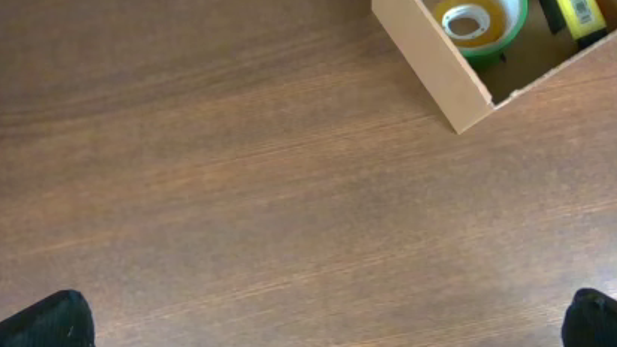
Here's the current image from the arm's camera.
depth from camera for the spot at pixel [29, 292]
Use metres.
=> 0.423 metres
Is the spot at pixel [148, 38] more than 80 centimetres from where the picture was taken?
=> No
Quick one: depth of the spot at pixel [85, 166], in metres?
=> 0.431 metres
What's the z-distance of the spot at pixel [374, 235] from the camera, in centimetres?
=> 39.5 centimetres
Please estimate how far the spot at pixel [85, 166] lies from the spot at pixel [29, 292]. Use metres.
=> 0.113 metres
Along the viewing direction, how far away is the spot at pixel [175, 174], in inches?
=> 16.6 inches
